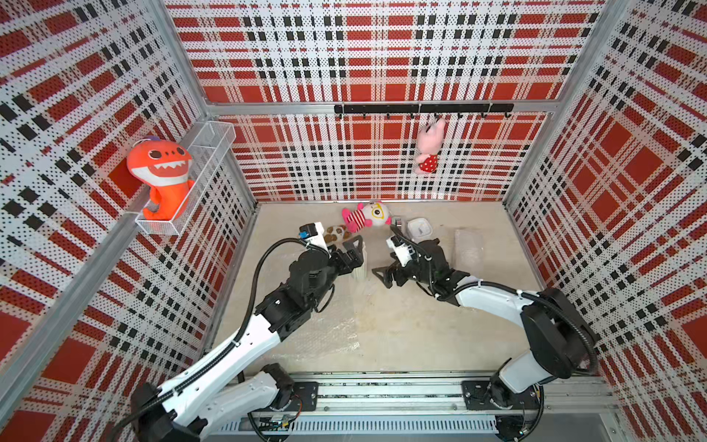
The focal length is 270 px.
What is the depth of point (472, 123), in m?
0.99
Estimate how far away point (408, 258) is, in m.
0.77
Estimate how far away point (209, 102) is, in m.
0.90
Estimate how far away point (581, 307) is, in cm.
85.7
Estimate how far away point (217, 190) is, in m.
1.01
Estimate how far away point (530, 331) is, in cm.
46.4
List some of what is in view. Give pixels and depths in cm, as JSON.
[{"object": "pink pig plush toy", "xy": [430, 138], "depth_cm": 92.6}]
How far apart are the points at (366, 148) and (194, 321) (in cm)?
85.8
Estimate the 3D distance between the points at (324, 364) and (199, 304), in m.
0.47
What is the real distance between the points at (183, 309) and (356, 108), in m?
0.84
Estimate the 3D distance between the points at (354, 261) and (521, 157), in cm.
87.6
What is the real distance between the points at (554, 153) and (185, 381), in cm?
121.1
